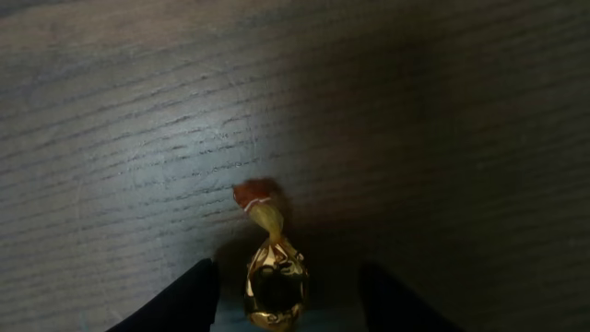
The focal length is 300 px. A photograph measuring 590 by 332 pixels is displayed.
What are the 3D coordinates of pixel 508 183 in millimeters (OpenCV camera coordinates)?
(73, 5, 101)

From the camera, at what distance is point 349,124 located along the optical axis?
0.098 metres

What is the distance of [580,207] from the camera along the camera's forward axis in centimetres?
10.2

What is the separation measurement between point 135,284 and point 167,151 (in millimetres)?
47

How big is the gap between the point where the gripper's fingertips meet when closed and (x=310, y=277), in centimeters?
0.9

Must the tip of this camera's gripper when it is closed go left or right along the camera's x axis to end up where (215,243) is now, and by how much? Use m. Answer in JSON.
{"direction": "left", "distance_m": 0.027}

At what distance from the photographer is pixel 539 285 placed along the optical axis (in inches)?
4.14

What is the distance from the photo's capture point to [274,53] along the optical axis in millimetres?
95

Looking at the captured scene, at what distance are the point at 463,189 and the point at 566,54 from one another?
5.4 centimetres

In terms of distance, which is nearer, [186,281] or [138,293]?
[186,281]

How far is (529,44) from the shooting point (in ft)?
0.315

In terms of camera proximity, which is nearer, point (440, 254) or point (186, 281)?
point (186, 281)

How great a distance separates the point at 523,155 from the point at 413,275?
0.054 m

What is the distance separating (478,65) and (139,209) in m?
0.120

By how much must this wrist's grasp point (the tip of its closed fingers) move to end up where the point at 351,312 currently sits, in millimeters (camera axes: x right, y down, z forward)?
(20, 19, 5)

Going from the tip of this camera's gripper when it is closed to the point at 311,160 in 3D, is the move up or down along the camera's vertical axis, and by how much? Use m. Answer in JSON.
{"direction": "up", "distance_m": 0.033}

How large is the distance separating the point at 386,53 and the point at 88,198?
0.108 m

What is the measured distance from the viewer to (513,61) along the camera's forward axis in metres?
0.097

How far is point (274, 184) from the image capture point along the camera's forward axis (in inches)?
3.92

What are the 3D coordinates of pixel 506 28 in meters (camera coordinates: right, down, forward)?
(0.068, -0.045, 0.095)

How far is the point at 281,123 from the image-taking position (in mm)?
97

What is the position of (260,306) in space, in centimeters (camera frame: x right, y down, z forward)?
(-0.7, 3.1, 6.7)

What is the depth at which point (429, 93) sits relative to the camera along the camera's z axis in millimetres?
97
